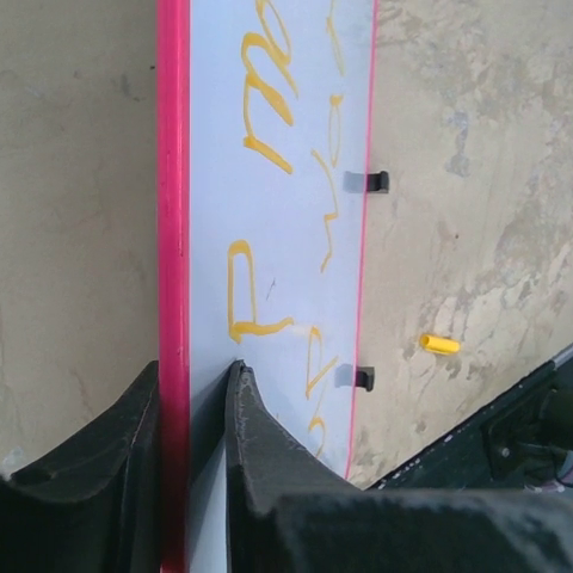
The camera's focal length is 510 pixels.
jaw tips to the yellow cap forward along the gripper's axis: 7.4 in.
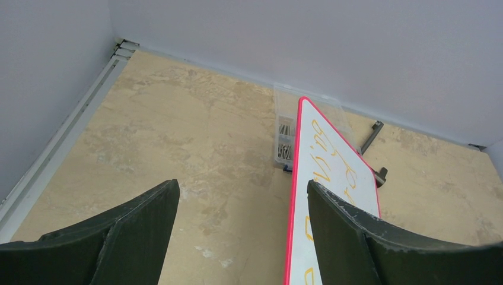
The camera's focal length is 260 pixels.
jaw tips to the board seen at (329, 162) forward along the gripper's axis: 7.3 in.
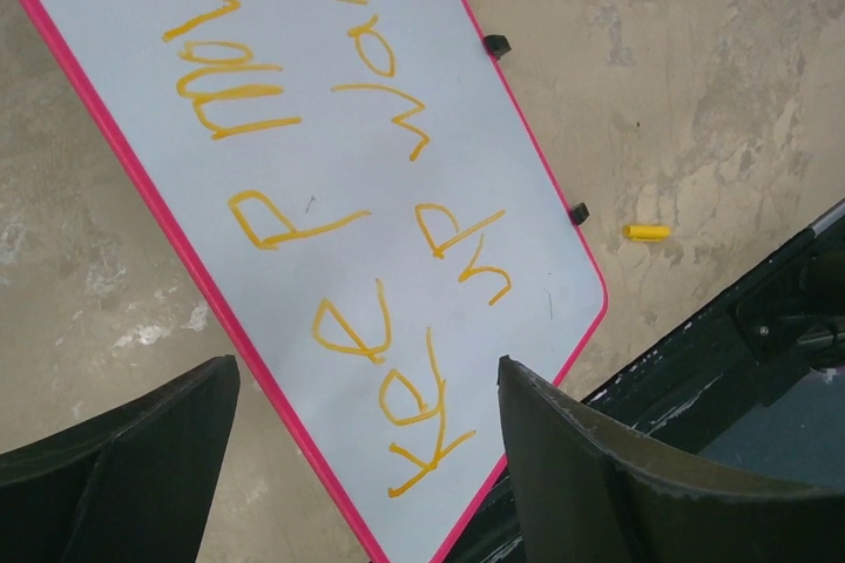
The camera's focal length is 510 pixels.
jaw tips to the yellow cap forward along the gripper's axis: 10.1 in.
